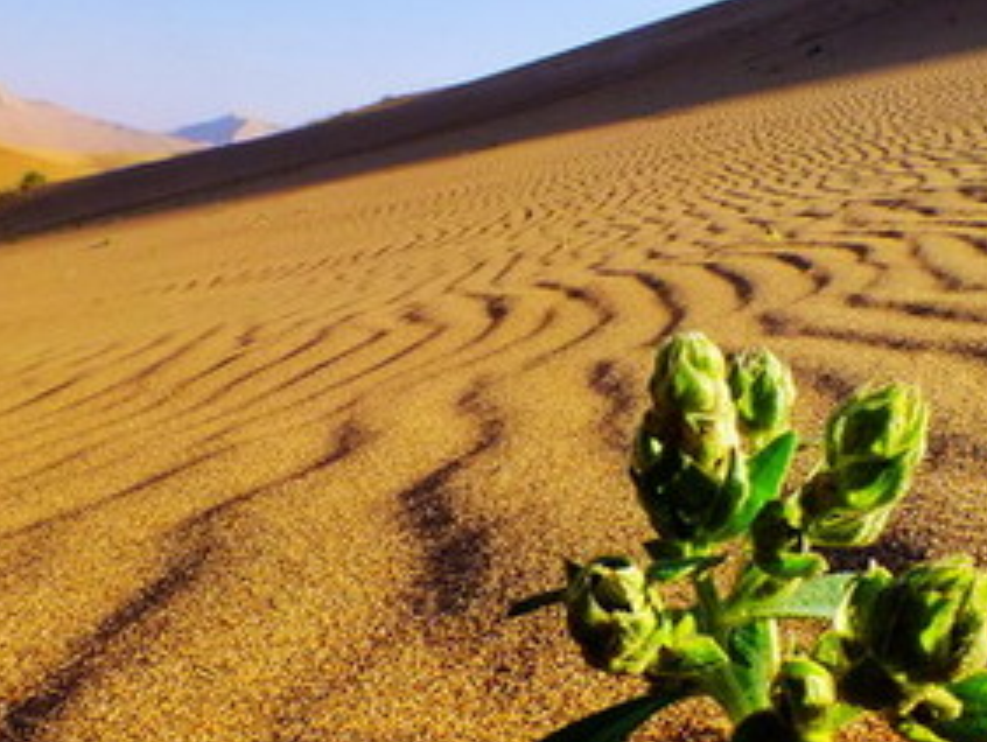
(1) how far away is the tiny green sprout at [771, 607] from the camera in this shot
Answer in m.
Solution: 0.261m
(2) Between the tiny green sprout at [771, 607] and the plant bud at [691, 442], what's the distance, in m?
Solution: 0.043m
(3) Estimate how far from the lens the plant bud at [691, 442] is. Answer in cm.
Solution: 24.3cm
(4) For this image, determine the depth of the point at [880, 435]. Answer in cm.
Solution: 25.2cm
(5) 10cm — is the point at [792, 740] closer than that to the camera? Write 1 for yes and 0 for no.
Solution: 0
